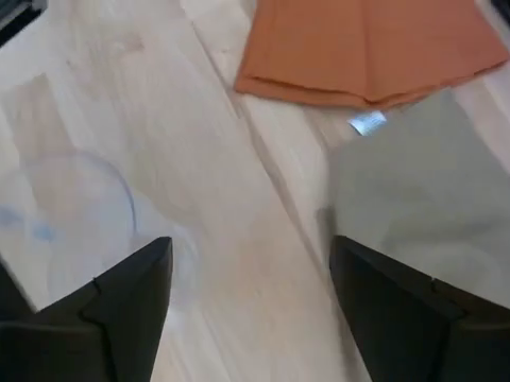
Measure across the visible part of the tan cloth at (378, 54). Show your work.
Actual size: about 20.9 cm
Edges: (244, 54), (508, 54)
Size in the image = 508 - 244 = 264 px
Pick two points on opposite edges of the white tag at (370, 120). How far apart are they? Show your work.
Actual size: about 2.5 cm
Edges: (355, 128), (382, 115)
Size in the image = sqrt((382 - 355)^2 + (128 - 115)^2) = 30 px
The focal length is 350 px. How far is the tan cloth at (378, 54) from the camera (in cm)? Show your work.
Distance = focal length * actual size / size in the image = 350 * 20.9 / 264 = 27.7 cm
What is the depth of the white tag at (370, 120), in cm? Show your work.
Distance = focal length * actual size / size in the image = 350 * 2.5 / 30 = 29.2 cm
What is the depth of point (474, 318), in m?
0.058
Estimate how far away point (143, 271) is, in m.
0.080
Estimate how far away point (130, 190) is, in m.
0.285
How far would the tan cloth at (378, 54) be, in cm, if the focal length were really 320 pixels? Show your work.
Distance = focal length * actual size / size in the image = 320 * 20.9 / 264 = 25.3 cm
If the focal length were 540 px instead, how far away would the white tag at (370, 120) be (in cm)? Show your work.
Distance = focal length * actual size / size in the image = 540 * 2.5 / 30 = 45.0 cm
